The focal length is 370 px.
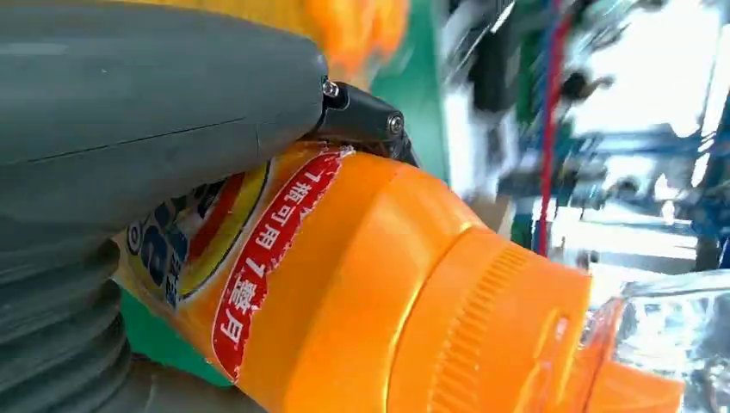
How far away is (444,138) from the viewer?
860mm

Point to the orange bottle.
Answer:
(361, 284)

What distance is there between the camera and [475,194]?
3.605ft

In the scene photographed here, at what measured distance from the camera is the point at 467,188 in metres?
1.026
